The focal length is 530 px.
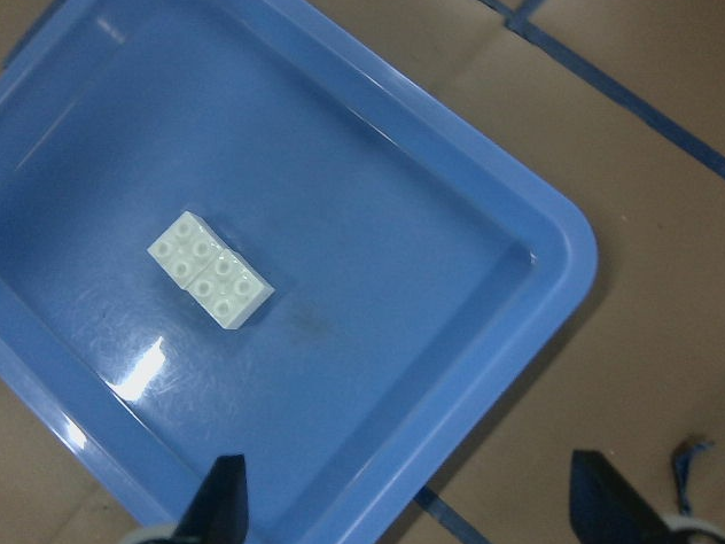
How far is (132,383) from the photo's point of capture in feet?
1.026

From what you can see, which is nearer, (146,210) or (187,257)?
(187,257)

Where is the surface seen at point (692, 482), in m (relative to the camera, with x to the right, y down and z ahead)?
(0.166, 0.106, 0.266)

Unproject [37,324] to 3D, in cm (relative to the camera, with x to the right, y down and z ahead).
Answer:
(-19.7, 3.2, 32.4)

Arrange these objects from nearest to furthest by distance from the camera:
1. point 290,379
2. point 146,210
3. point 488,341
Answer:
1. point 488,341
2. point 290,379
3. point 146,210

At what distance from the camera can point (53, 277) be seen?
1.077ft

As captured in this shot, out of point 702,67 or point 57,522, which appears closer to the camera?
point 702,67

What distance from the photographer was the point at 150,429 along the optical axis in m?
0.308

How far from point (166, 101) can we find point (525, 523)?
0.318m

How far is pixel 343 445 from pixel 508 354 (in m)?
0.104

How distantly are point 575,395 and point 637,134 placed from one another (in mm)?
145

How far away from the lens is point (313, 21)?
0.289 m

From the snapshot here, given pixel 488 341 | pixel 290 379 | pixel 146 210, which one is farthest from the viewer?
pixel 146 210

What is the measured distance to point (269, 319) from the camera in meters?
0.306

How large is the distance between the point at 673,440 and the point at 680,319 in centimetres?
6.1

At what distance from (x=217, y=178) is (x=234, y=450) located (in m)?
0.158

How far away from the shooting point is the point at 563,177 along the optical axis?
0.959 ft

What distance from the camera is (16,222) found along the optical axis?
0.336 meters

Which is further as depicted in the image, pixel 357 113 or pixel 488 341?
pixel 357 113

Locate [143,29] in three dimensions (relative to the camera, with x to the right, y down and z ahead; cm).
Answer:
(-13.9, -15.5, 34.0)

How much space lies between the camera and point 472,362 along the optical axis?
0.276m

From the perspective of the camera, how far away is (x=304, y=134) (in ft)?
1.035

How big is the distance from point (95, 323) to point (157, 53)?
0.172 metres
